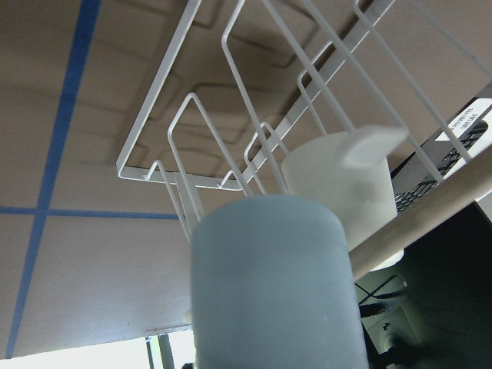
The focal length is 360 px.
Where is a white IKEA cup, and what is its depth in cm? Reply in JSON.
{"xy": [274, 301], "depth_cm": 11.2}
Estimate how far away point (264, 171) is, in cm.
38.9
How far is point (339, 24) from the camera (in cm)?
26.6
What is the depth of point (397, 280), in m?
0.613
